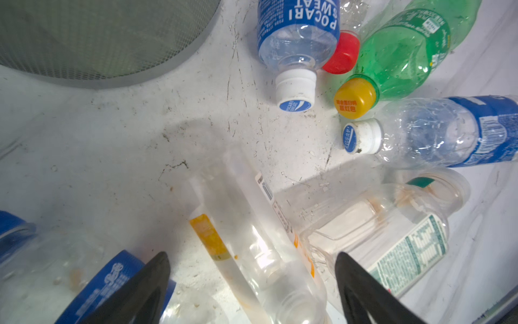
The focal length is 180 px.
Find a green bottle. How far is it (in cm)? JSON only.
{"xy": [405, 50], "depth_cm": 14.7}
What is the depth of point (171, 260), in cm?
14.7
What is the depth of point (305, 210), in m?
0.177
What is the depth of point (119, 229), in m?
0.140
